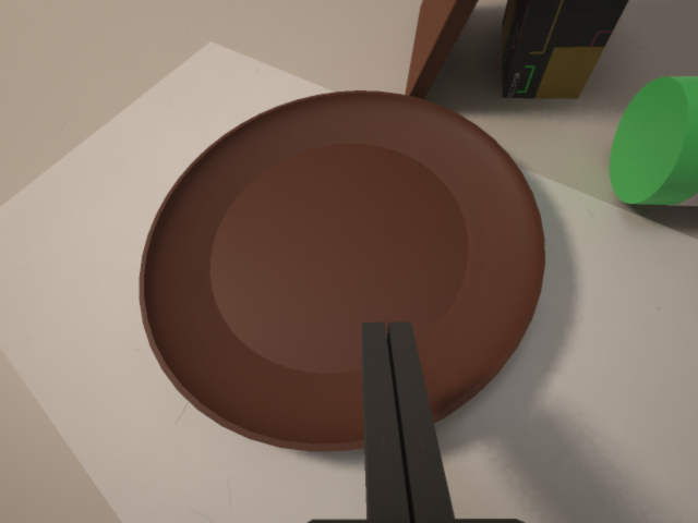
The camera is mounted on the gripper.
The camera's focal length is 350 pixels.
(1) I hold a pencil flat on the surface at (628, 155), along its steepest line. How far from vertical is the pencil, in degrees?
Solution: Approx. 0 deg
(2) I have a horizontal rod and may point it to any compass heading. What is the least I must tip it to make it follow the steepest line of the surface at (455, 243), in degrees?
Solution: Approx. 0 deg
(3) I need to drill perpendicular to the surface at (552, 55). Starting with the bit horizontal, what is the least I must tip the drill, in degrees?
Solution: Approx. 0 deg
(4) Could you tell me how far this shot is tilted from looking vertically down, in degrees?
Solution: Approx. 28 deg
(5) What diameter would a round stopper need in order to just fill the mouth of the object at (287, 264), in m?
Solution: Approx. 0.194 m
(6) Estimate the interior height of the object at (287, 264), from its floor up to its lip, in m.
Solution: Approx. 0.014 m
